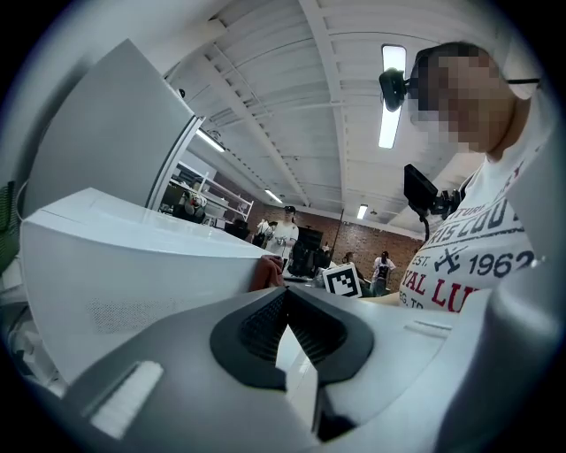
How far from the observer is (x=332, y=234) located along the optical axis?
4.694 m

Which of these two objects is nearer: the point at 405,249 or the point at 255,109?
the point at 255,109

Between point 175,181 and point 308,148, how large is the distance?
2941 mm

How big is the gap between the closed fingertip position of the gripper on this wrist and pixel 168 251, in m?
0.135

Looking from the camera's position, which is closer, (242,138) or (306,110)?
(306,110)

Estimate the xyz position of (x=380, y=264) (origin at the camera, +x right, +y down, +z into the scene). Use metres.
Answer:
(2.756, 1.163, 3.223)

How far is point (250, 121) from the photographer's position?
2.015m

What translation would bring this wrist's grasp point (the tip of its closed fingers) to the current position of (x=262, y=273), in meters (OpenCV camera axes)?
(-0.052, 0.051, 0.153)

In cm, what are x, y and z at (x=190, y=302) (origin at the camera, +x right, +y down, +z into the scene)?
(-12.9, 10.9, 14.7)

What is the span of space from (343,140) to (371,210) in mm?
3192

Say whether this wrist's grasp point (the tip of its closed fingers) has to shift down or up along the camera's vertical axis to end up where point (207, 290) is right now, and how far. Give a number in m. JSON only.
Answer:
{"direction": "down", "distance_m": 0.047}

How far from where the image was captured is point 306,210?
533.0cm

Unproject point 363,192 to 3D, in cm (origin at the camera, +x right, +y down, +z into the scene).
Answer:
(220.3, -86.2, 334.7)

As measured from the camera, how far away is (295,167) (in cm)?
338.3

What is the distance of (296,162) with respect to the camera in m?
3.148

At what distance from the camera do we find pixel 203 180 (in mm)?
2934

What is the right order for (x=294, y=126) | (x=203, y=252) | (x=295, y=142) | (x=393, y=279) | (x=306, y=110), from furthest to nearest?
(x=393, y=279) > (x=295, y=142) > (x=294, y=126) > (x=306, y=110) > (x=203, y=252)

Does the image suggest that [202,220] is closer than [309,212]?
Yes

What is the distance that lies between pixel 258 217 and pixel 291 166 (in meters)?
2.404

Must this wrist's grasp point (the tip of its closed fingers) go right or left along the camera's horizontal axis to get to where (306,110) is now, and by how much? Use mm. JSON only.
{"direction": "right", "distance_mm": 335}

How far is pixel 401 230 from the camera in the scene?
12.908 feet

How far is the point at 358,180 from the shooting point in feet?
9.513

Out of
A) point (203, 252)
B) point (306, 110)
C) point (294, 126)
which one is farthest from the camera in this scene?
point (294, 126)

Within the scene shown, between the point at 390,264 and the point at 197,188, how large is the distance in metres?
5.511

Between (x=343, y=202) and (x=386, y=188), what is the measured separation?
1.493m

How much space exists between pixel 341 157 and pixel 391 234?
3776 millimetres

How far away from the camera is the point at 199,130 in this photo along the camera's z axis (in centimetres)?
203.7
